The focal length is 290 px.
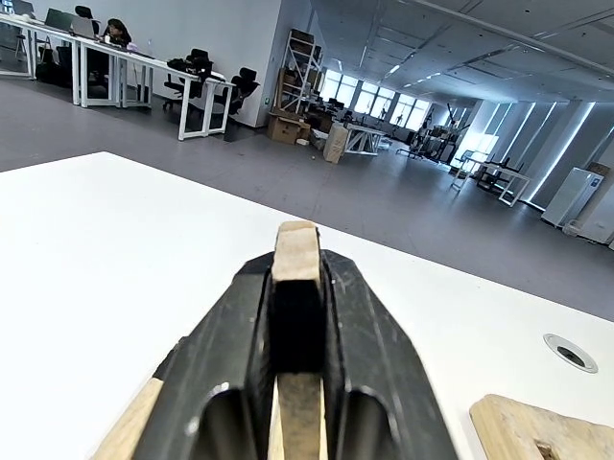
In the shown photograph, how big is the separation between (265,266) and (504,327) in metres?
0.39

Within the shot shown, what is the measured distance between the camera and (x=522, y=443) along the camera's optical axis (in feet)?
0.60

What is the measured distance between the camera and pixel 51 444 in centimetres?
13.7

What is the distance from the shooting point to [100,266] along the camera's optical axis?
0.25m

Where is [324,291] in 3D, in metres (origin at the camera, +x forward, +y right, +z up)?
(0.071, 0.005, -0.011)

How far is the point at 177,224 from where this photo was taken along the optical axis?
34.2cm

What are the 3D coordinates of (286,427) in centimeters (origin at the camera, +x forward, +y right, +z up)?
(8.8, -0.6, -5.5)

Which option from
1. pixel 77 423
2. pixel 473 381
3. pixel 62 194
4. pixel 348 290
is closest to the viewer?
pixel 348 290

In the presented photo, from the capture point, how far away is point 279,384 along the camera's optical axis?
77mm

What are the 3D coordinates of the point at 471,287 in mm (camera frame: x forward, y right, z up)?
(426, 242, -62)

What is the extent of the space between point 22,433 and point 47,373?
3.5 centimetres

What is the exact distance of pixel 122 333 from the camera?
202 millimetres

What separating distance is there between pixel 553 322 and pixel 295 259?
0.49 meters

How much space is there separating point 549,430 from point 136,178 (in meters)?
0.52

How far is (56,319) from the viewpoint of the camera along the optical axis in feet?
0.64

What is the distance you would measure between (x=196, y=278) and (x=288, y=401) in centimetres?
21.5

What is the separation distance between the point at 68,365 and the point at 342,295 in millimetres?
193

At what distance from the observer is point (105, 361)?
0.594 ft

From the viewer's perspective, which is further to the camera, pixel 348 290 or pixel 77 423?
pixel 77 423

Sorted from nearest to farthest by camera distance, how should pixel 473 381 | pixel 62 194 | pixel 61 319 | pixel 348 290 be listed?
pixel 348 290 < pixel 61 319 < pixel 473 381 < pixel 62 194

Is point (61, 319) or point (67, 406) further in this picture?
point (61, 319)

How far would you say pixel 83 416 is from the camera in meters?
0.15
